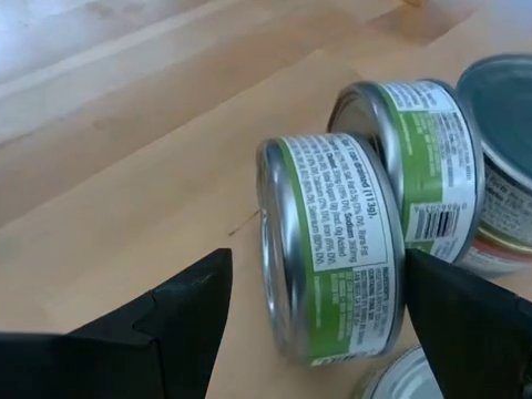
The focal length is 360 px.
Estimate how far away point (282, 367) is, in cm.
15.5
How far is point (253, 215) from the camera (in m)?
0.19
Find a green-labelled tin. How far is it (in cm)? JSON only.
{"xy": [331, 231], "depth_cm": 10.2}
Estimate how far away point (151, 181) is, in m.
0.19
